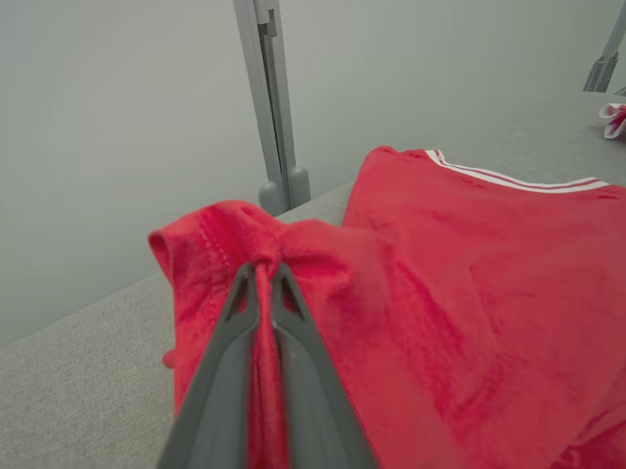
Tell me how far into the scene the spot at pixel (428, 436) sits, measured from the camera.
Maybe 14.5 cm.
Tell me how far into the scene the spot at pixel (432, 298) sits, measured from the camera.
Maybe 18.8 cm.
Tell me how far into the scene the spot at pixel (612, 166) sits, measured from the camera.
Maybe 32.3 cm.
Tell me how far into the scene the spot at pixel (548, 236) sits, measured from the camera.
Maybe 23.3 cm.
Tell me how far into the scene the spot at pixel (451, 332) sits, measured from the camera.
Maybe 17.6 cm.
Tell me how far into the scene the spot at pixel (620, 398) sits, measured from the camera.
Maybe 15.4 cm.
